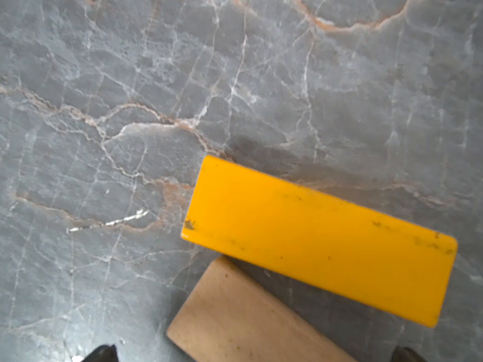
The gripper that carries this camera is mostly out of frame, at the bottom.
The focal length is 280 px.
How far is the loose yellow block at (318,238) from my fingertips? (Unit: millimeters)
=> 43
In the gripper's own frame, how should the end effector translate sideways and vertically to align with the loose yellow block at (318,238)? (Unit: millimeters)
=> right 19; up 34
